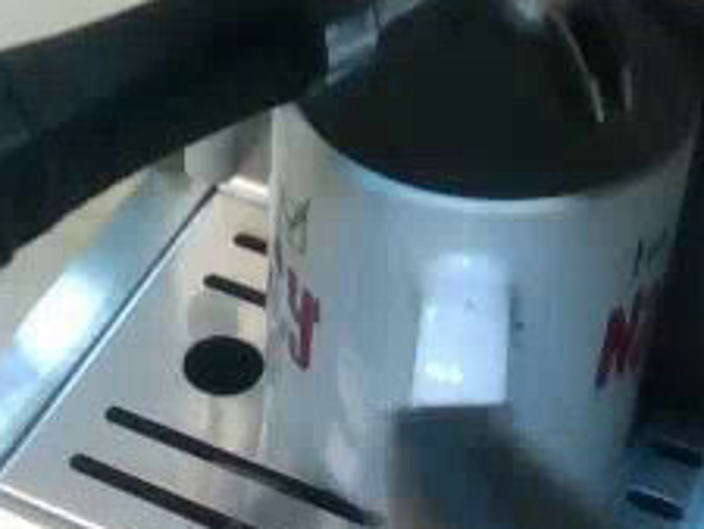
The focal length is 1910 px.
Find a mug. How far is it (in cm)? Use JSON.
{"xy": [505, 286], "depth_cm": 34.4}
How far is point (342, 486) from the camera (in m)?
0.404
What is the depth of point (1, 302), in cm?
53.1
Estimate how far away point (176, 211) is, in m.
0.479
